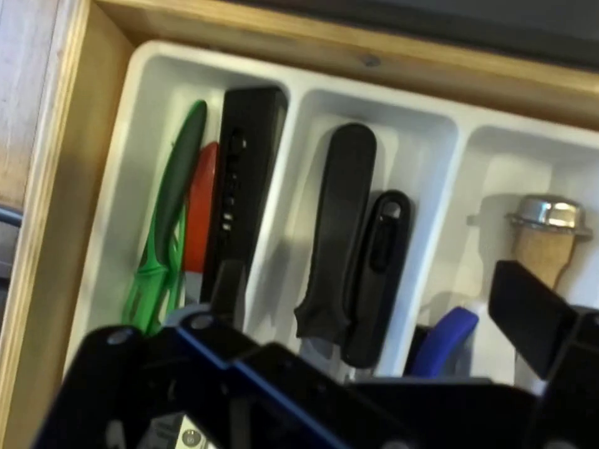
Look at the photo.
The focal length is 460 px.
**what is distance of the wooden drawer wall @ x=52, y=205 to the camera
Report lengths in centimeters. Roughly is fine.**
23cm

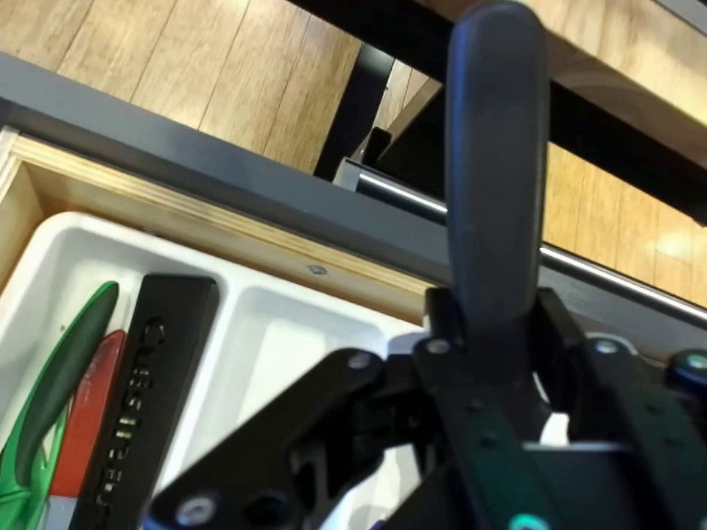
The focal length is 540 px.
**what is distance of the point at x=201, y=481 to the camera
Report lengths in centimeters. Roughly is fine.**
9cm

